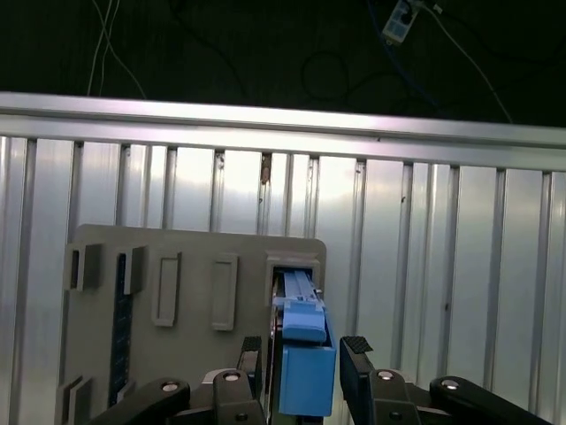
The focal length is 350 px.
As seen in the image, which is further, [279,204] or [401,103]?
[401,103]

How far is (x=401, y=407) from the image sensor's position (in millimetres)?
92

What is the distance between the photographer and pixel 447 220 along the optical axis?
294 millimetres

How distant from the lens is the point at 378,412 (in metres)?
0.091

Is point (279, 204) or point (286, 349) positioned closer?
point (286, 349)

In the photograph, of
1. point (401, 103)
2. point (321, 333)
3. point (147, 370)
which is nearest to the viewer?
point (321, 333)

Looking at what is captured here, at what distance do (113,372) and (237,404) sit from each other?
211 millimetres

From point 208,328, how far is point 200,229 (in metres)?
0.080

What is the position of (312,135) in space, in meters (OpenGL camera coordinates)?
(0.027, 0.068, -0.295)

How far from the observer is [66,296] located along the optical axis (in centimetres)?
29.1

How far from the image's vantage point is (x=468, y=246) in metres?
0.293

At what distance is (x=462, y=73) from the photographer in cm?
110.5

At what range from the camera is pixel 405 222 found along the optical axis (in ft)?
0.968

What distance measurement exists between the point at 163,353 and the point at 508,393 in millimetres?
288

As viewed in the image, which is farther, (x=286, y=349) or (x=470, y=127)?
(x=470, y=127)

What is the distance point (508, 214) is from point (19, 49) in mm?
1440

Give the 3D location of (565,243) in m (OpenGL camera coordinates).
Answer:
(0.240, -0.023, -0.293)

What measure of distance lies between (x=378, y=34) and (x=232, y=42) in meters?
0.468

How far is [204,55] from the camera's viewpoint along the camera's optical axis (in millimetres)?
1115

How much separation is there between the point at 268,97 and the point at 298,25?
252mm

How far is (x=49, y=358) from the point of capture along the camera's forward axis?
291 millimetres

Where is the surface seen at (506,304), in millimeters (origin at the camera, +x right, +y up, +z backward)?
(190, -74, -293)

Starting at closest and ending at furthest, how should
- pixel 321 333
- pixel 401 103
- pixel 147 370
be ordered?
pixel 321 333, pixel 147 370, pixel 401 103
